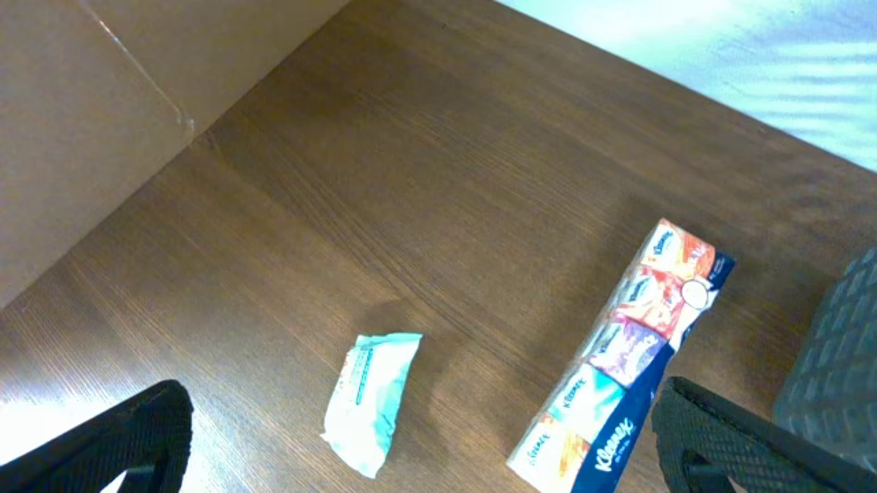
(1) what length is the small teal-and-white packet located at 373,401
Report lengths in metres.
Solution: 0.114
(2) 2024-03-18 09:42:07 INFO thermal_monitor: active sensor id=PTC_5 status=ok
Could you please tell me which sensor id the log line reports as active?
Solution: The active sensor id in the log line is PTC_5.
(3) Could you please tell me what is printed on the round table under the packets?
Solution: The surface under the packets isn't visibly round, and it is plain brown wood grain with no printing.
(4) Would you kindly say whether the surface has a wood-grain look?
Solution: Yes, it does.
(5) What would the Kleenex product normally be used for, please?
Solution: Wiping noses or hands
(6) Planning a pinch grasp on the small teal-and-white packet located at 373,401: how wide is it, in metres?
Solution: 0.060
